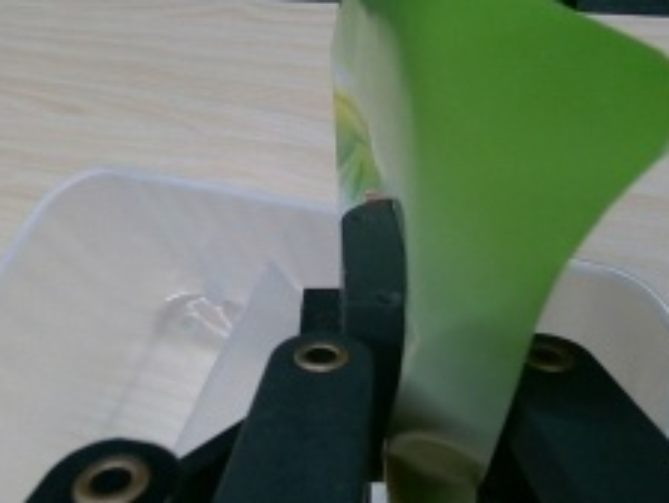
### the depth at the tray at pixel (x=78, y=290)? Roughly is fine.
Approx. 11 inches

### the depth at point (x=7, y=254)? Roughly is fine.
Approx. 10 inches

### the depth at point (x=361, y=376)? Roughly is fine.
Approx. 3 inches

### the depth at point (x=444, y=397)? Roughly is fine.
Approx. 3 inches

### the depth at point (x=628, y=284)? Roughly is fine.
Approx. 7 inches

### the depth at point (x=144, y=105)? Roughly is fine.
Approx. 16 inches

### What's the range from the camera to point (x=81, y=230)? Roughly is fine.
Approx. 11 inches

### How far into the scene is point (x=248, y=126), counting from the camera? Roughly is fine.
Approx. 15 inches

